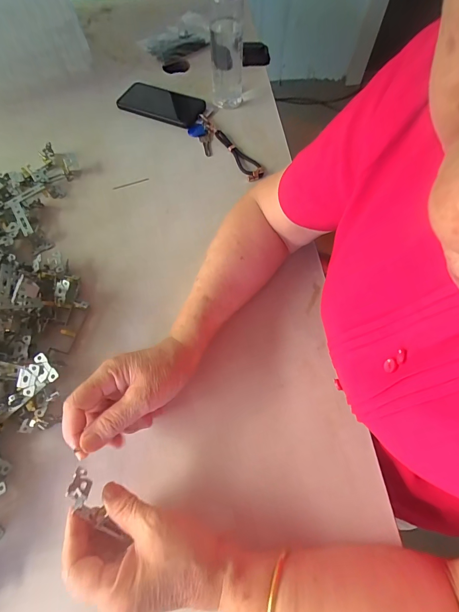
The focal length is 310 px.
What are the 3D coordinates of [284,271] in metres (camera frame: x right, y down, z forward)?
(0.077, -0.048, 0.439)

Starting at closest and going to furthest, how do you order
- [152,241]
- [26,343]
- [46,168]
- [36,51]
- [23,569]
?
[23,569]
[26,343]
[152,241]
[46,168]
[36,51]

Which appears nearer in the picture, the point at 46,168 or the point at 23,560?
the point at 23,560

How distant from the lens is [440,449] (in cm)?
22.3

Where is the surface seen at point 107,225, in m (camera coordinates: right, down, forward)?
(-0.195, -0.129, 0.500)

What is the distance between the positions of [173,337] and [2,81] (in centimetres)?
62.5

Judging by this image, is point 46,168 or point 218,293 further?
point 46,168

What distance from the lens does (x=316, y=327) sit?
0.415 m

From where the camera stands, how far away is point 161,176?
21.21 inches

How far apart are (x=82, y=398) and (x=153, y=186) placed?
0.377 meters

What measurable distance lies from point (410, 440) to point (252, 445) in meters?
0.167

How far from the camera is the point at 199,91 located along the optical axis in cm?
65.0

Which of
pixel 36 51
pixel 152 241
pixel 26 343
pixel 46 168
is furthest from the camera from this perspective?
pixel 36 51

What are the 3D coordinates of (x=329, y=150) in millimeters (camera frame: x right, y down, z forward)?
(96, -150, 300)

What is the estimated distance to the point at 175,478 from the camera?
335 millimetres

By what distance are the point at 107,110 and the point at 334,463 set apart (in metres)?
0.725

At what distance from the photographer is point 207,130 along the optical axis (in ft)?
1.916

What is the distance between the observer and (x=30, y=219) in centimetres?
48.1

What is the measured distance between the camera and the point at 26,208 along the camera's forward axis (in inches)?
19.11

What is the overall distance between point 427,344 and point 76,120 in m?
0.723

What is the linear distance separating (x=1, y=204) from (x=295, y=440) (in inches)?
21.03

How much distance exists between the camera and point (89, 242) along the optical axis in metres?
0.476

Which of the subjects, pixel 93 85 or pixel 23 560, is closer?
pixel 23 560
